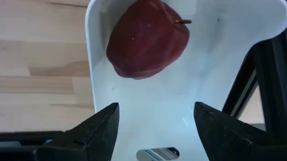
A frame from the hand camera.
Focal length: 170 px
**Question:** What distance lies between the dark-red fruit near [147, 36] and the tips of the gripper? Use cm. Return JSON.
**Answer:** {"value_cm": 6}

